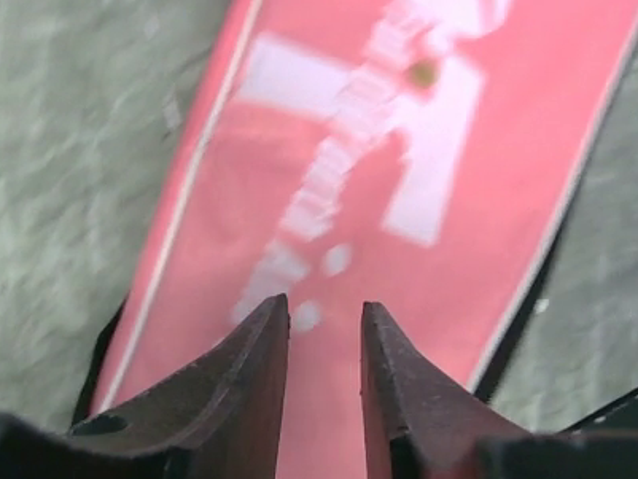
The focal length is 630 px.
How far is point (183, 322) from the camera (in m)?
0.223
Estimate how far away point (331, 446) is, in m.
0.240
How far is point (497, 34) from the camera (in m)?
0.289
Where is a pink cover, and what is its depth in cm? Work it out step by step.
Pixel: (438, 11)
Edges: (195, 101), (541, 256)
Size in pixels = √((541 - 195)² + (256 - 101)²) = 379 px
Actual size ≈ 15.9 cm
Distance from the camera = focal length · actual size / size in pixels = 630 · 15.9 / 379 = 26.4 cm
